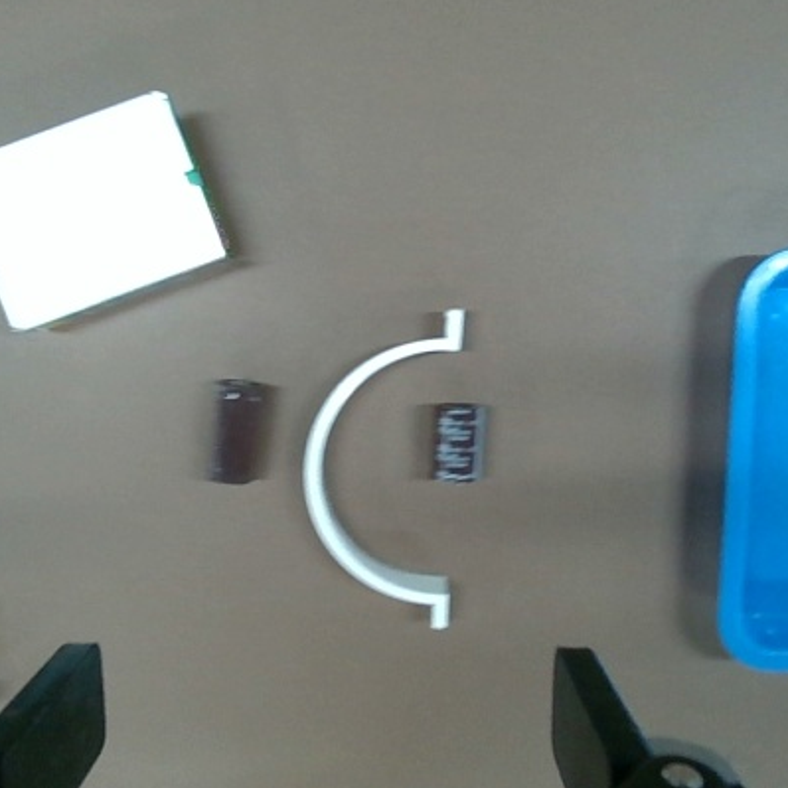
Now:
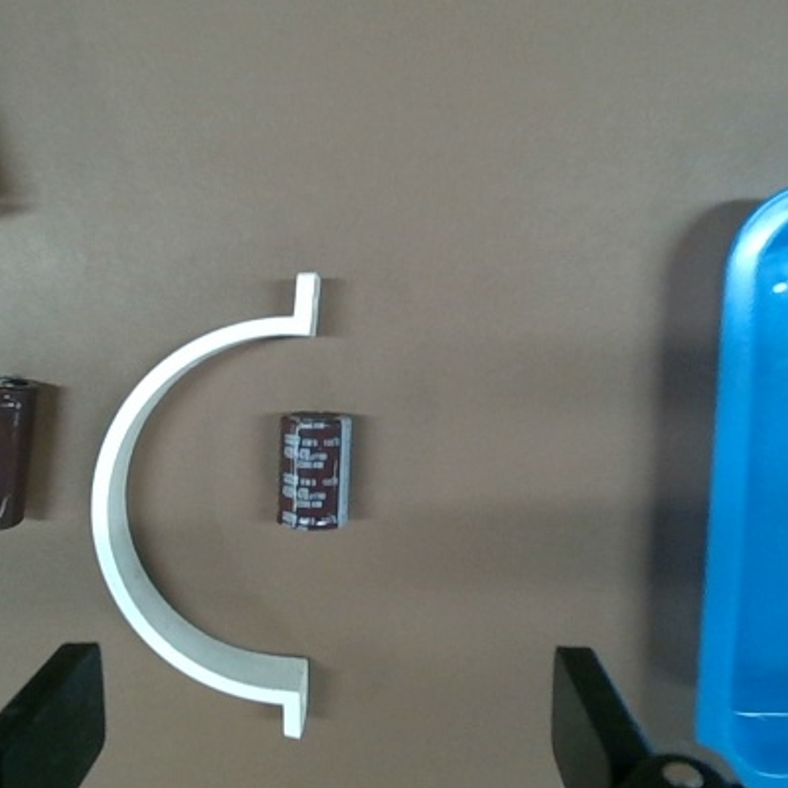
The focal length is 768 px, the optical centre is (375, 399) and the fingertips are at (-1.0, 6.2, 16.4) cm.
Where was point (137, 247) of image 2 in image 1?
[332, 290]
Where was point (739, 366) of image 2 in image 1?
[747, 370]
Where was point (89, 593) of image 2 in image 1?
[297, 529]
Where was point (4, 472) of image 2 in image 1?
[248, 446]
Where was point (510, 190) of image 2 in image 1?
[588, 250]
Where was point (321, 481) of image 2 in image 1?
[466, 449]
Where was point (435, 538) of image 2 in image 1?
[538, 490]
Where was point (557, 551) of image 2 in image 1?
[621, 500]
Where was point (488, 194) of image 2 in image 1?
[573, 253]
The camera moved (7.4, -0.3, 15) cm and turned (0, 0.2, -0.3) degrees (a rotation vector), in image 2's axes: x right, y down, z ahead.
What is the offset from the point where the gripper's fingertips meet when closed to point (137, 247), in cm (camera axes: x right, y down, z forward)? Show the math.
Match in image 1: (332, 290)
Lens distortion: small
Without the rotation = (332, 290) rotated by (0, -0.2, 0.3) degrees = (330, 290)
Parallax in x = 330 - 137 = 193 px
Pixels from centre = 330 - 375 = -45 px
Depth = (focal length · move right - pixels from centre · move ahead) / parallax = (768 · 7.4 - (-45) · 15) / 193 = (5683.2 - (-675)) / 193 = 6358.2 / 193 = 32.9 cm
Right of the camera = (x - centre x) · depth / focal length = (137 - 375) · 32.9 / 768 = -10.2 cm
Down from the camera = (y - centre y) · depth / focal length = (247 - 399) · 32.9 / 768 = -6.5 cm
Offset = (right, down, depth) - fingertips = (-10.2, -6.5, 32.9) - (-1.0, 6.2, 16.4) = (-9.2, -12.7, 16.5) cm
If I closed now, would that point be between the fingertips? no
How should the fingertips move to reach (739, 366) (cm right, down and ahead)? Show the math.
Match in image 1: (747, 370)
Lens distortion: small
Without the rotation = (747, 370) rotated by (0, -0.2, 0.3) degrees = (744, 372)
Parallax in y = 372 - 366 = 6 px, too small to triangulate
Estimated depth ≈ 30.4 cm
Right of the camera = (x - centre x) · depth / focal length = (739 - 375) · 30.4 / 768 = 14.4 cm
Down from the camera = (y - centre y) · depth / focal length = (366 - 399) · 30.4 / 768 = -1.3 cm
Offset = (right, down, depth) - fingertips = (14.4, -1.3, 30.4) - (-1.0, 6.2, 16.4) = (15.4, -7.5, 14.0) cm
If I closed now, would that point be between the fingertips? no
